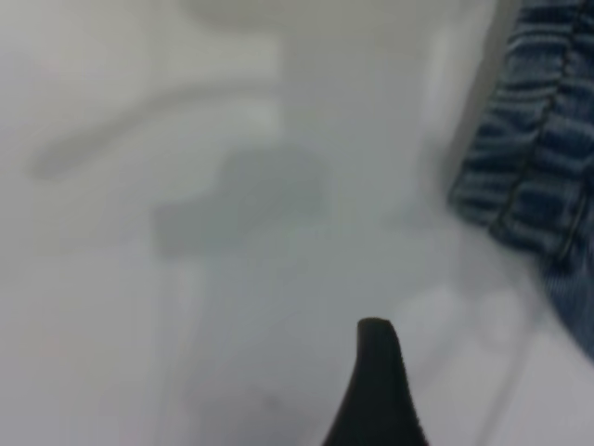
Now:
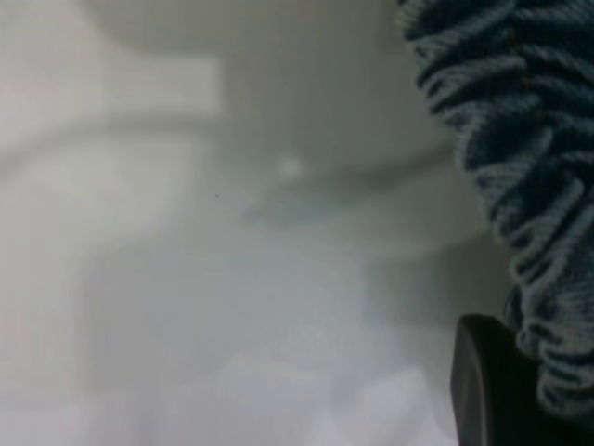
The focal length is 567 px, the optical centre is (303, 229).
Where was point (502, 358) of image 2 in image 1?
on the gripper
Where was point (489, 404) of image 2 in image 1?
on the gripper
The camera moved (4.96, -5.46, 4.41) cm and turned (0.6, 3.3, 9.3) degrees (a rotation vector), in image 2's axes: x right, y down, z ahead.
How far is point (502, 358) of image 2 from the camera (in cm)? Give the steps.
In image 1: it moves with the camera, so can't triangulate
Estimated depth ≈ 10.7 cm
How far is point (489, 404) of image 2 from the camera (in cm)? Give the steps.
In image 1: it moves with the camera, so can't triangulate
Estimated depth ≈ 9.2 cm
